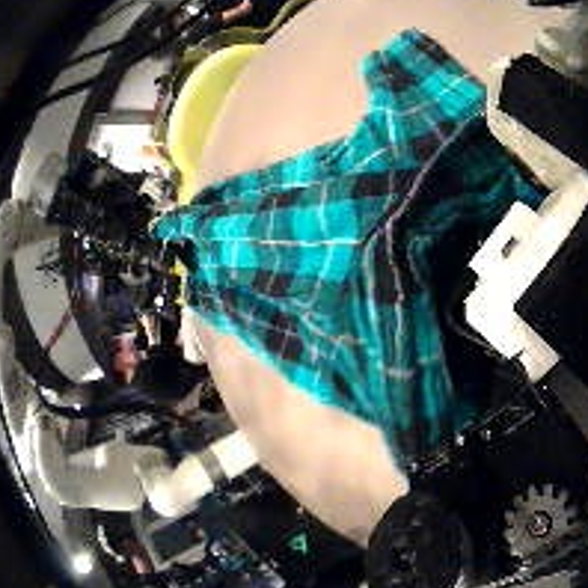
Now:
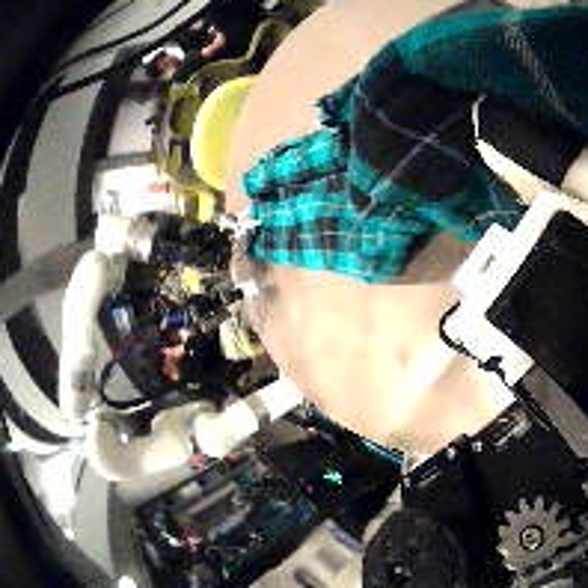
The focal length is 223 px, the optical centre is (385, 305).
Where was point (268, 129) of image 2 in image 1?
[256, 119]
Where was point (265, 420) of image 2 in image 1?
[221, 481]
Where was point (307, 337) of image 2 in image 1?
[276, 430]
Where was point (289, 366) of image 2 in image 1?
[251, 438]
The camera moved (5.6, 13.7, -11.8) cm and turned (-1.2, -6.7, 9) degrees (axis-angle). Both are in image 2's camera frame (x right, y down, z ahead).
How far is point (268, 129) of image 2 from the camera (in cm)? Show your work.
Match in image 1: (256, 119)
Lens distortion: too large to triangulate
Depth ≈ 35.3 cm
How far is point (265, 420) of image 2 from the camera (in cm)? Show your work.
Match in image 1: (221, 481)
Lens distortion: too large to triangulate
Depth ≈ 51.7 cm
